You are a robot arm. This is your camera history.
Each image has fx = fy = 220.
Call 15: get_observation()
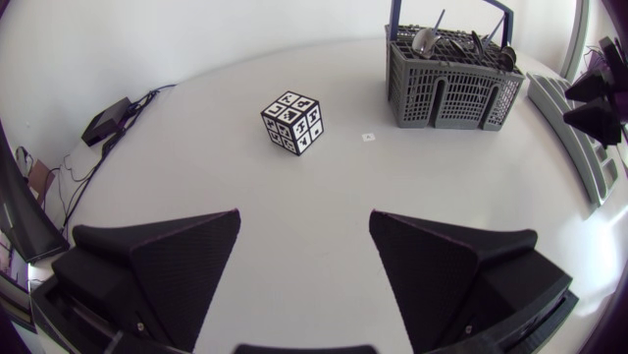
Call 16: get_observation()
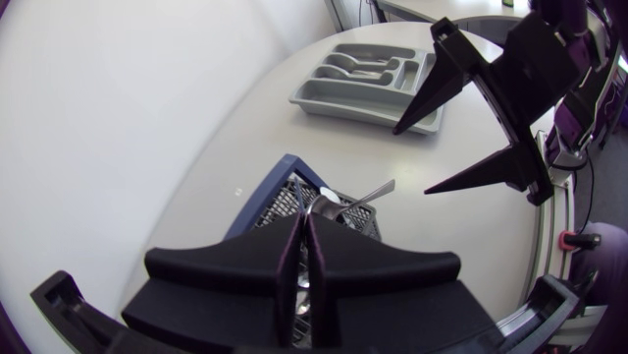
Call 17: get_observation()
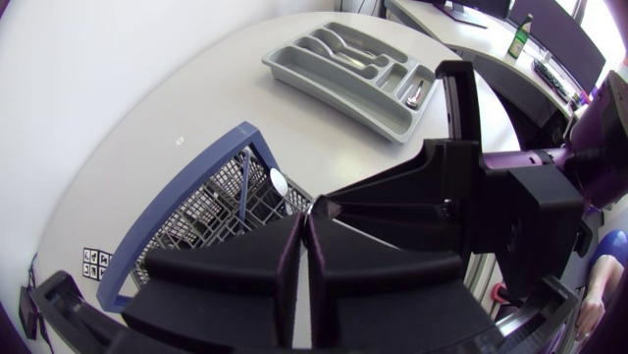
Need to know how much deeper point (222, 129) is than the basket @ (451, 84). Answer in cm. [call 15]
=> 15.8 cm
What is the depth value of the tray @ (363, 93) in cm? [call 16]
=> 49.8 cm
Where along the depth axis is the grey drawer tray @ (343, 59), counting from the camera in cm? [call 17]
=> 51.2 cm
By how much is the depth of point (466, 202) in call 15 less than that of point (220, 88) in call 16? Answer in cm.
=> 48.5 cm
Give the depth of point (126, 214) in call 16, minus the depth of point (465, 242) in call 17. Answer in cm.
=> 41.6 cm
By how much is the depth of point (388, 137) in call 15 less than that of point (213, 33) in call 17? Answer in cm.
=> 30.1 cm
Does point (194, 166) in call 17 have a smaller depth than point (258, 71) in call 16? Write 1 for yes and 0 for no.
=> 1
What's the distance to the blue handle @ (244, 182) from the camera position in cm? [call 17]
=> 19.1 cm
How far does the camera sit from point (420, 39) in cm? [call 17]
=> 63.8 cm
